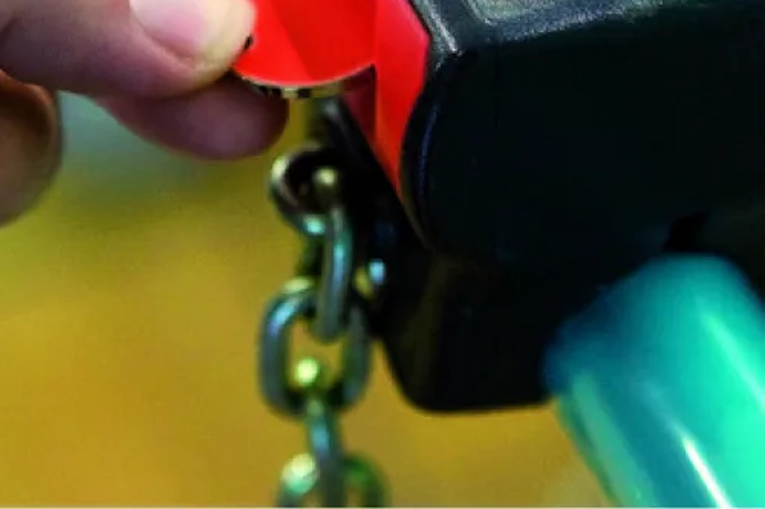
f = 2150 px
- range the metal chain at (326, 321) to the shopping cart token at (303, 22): 45mm
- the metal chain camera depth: 302mm
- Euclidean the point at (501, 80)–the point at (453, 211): 19mm
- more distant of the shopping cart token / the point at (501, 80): The shopping cart token
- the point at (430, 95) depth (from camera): 251mm
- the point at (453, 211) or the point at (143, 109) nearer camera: The point at (453, 211)
